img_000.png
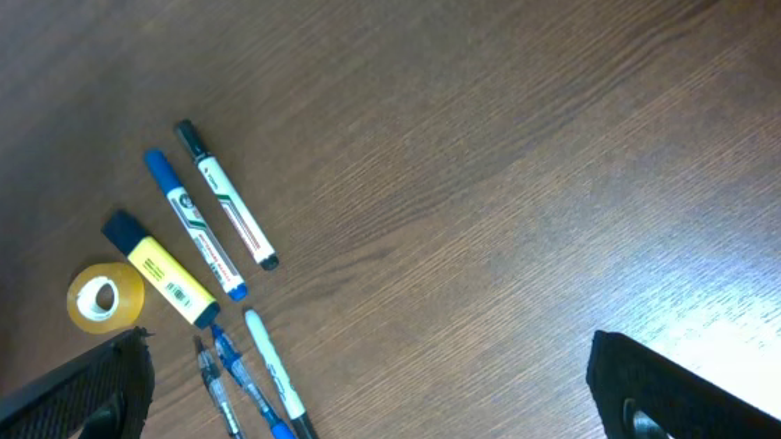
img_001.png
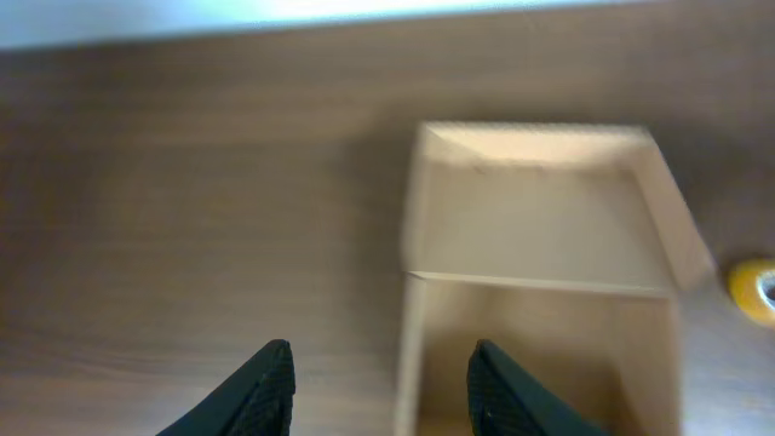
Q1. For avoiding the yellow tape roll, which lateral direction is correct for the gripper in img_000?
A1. right

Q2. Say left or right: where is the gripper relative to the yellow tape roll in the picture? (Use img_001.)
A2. left

